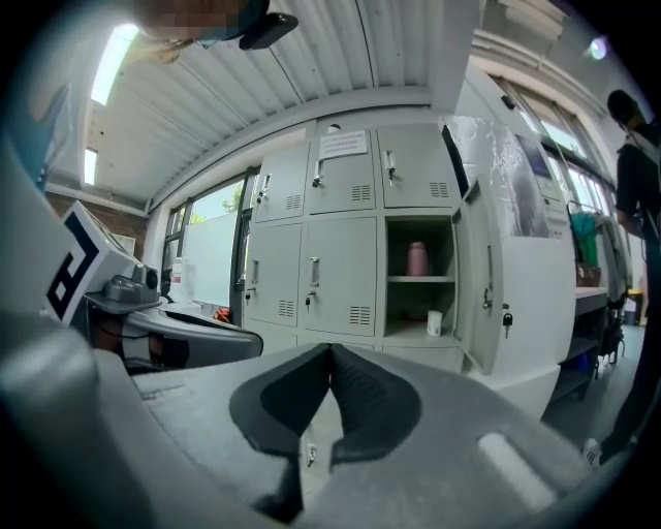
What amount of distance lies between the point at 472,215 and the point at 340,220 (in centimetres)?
42.6

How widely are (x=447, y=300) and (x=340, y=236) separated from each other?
551 millimetres

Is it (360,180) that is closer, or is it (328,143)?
(360,180)

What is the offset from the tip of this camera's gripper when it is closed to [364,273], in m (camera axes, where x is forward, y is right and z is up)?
(0.422, 0.120, 0.024)

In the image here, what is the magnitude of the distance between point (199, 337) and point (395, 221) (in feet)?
1.978

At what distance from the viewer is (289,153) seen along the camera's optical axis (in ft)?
2.282

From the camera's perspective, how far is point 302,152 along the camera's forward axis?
2.206ft

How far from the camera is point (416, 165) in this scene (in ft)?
1.663

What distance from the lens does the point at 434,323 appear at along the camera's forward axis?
0.467 meters

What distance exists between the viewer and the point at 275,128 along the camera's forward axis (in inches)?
52.84

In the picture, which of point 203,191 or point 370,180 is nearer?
point 370,180

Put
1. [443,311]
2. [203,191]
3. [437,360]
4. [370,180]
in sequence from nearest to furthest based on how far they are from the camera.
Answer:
1. [437,360]
2. [370,180]
3. [443,311]
4. [203,191]

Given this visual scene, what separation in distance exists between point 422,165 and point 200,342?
0.755m

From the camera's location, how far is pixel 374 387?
0.200 ft

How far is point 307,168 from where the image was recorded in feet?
2.131

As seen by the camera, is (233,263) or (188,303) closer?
(188,303)

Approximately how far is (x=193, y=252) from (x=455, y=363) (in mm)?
3281

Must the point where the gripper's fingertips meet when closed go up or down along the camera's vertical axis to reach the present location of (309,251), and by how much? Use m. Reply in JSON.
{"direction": "up", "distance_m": 0.105}

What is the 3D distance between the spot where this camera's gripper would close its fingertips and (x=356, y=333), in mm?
458

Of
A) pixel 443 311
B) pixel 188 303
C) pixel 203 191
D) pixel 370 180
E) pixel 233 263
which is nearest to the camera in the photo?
pixel 370 180

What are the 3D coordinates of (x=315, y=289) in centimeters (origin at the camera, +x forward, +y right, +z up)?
(57.4, -5.9, -9.3)

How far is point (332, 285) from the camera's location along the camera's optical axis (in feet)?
1.827

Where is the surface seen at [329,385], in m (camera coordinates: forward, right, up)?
(0.102, -0.001, -0.093)

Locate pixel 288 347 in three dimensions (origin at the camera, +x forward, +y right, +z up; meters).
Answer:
(0.583, -0.174, -0.338)

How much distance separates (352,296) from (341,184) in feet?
1.442

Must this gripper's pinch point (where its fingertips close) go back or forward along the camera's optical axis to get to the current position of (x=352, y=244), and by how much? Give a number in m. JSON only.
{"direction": "forward", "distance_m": 0.445}

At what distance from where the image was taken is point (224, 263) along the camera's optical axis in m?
1.817
